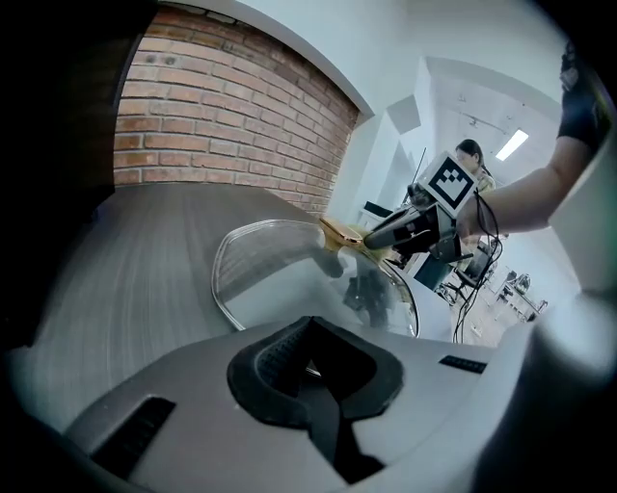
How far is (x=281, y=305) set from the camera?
0.458ft

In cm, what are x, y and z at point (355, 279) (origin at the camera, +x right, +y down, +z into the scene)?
(6.8, 5.3, 21.2)

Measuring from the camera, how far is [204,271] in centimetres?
14.4

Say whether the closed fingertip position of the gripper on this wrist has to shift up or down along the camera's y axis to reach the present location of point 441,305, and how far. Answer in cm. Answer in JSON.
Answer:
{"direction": "down", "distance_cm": 6.7}

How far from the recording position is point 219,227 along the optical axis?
0.23m

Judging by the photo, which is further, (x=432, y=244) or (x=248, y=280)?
(x=432, y=244)

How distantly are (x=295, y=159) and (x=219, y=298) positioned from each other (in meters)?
0.79

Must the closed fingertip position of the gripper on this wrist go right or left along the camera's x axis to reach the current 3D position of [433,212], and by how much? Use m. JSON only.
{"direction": "right", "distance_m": 0.164}

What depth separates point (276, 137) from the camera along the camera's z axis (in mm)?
581

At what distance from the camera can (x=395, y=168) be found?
137.0 cm

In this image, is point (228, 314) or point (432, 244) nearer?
point (228, 314)

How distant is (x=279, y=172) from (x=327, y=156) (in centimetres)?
37.1

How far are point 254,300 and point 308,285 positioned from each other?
0.07 meters

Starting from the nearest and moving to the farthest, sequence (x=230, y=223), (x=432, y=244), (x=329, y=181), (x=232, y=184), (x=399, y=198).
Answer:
(x=432, y=244) < (x=230, y=223) < (x=232, y=184) < (x=329, y=181) < (x=399, y=198)

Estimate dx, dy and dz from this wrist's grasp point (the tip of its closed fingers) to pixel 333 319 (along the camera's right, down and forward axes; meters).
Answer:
(0.016, 0.024, 0.030)

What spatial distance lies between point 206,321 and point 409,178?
2547 mm

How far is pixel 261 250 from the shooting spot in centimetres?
21.2

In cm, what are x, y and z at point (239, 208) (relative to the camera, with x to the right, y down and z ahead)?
(-18.0, -9.4, 34.2)

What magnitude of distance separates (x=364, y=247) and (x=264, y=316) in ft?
0.68

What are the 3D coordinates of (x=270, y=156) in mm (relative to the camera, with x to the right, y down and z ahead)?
(-191, -426, 618)

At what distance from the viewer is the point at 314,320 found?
0.10m

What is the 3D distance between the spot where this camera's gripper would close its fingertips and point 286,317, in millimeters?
39

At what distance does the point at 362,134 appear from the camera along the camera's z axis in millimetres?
823

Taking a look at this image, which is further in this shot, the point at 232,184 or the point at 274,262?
the point at 232,184

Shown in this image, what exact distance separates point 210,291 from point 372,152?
1.10 m

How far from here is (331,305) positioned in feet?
0.51

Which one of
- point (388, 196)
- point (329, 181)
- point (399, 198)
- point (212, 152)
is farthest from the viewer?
point (399, 198)
